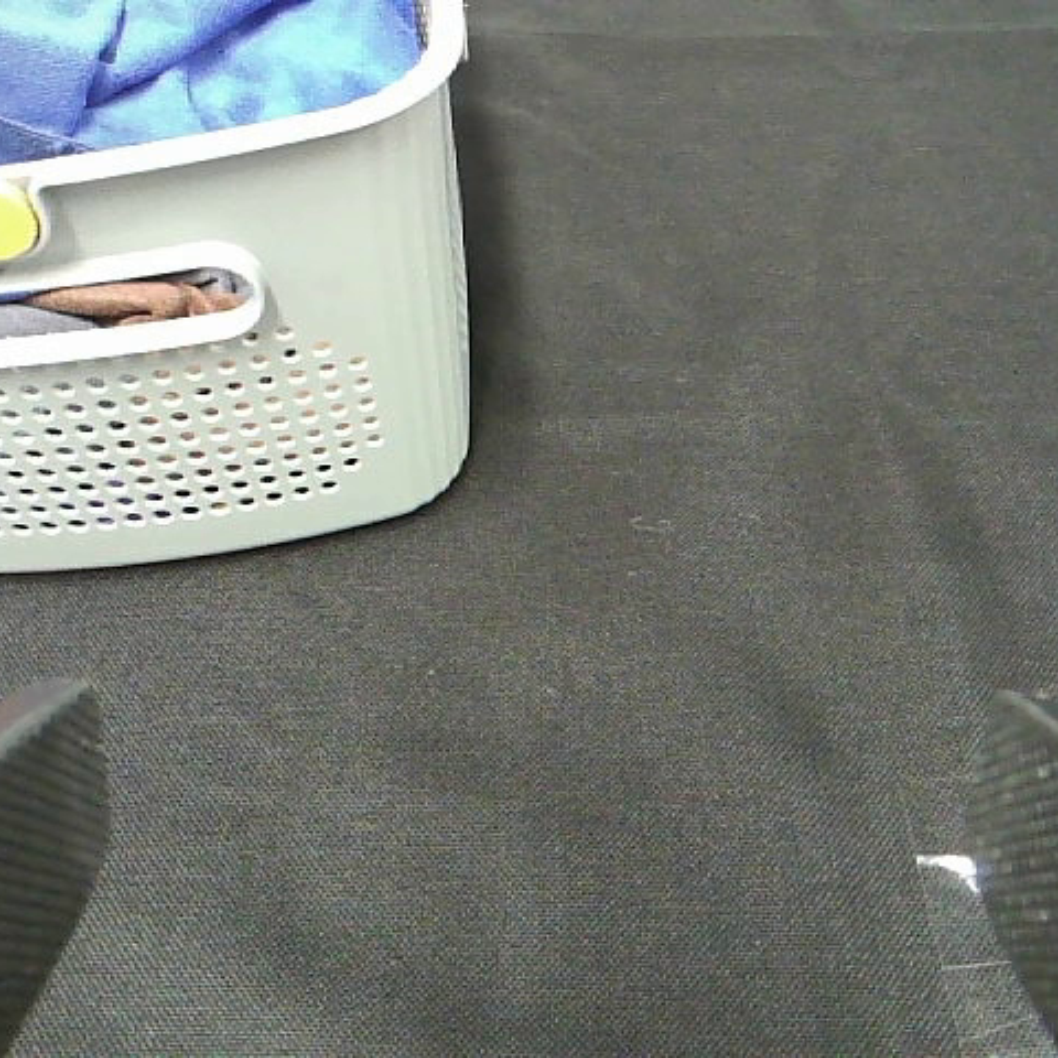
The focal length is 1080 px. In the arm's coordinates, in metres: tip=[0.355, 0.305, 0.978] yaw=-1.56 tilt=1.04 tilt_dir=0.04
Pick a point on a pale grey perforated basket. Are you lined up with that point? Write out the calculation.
Pale grey perforated basket: pixel (179, 419)
Going straight down, the gripper lands: below the picture
Offset right in the picture ≈ -0.130 m
Offset up in the picture ≈ 0.199 m
Picture right, in the arm's axes = (cos(yaw), sin(yaw)) = (cos(-1.56), sin(-1.56)) = (0.011, -1.000)
Picture up, in the arm's axes = (-sin(yaw), cos(yaw)) = (1.000, 0.011)
Move = offset right · picture right + offset up · picture up = -0.130 · (0.011, -1.000) + 0.199 · (1.000, 0.011) = (0.198, 0.132) m
New position = tip + move = (0.355, 0.305) + (0.198, 0.132) = (0.553, 0.437) m
Length of the move = √(0.198² + 0.132²) = 0.238 m
Lined up (within 0.02 m)? 0.238 ≥ 0.02, so no
